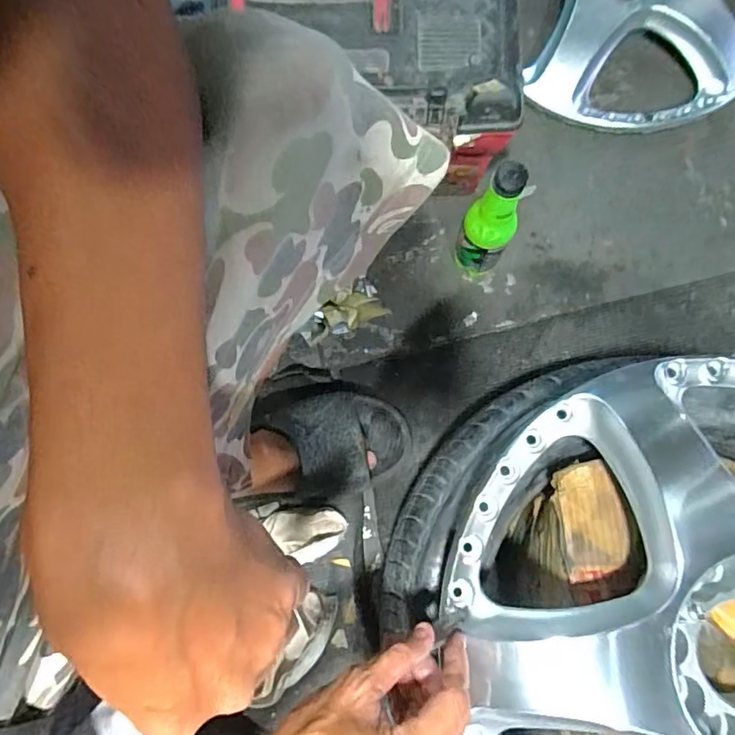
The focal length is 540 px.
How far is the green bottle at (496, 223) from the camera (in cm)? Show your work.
Endpoints: (526, 168), (461, 267)
True size ≈ 12.9 cm
Size in pixels = √((526 − 461)² + (267 − 168)²) = 118 px
Depth = focal length × true size / size in pixels = 540 × 12.9 / 118 = 59.0 cm
